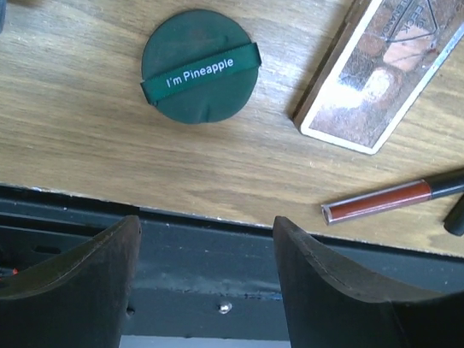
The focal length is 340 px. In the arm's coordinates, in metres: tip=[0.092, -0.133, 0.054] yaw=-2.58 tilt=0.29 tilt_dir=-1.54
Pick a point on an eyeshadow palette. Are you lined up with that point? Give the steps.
Eyeshadow palette: pixel (381, 68)
Going straight down, the gripper lands at: (196, 169)
Error right in the image ≈ 0.088 m
Error up in the image ≈ 0.054 m
Image right, in the arm's axes = (cos(yaw), sin(yaw)) = (cos(-2.58), sin(-2.58)) = (-0.846, -0.533)
Image up, in the arm's axes = (-sin(yaw), cos(yaw)) = (0.533, -0.846)
Move = error right × image right + error up × image up = 0.088 × (-0.846, -0.533) + 0.054 × (0.533, -0.846) = (-0.046, -0.093) m
New position = tip + move = (0.092, -0.133) + (-0.046, -0.093) = (0.046, -0.226) m
Length of the move = √((-0.046)² + (-0.093)²) = 0.104 m
Lined up (within 0.02 m)? 0.104 ≥ 0.02, so no
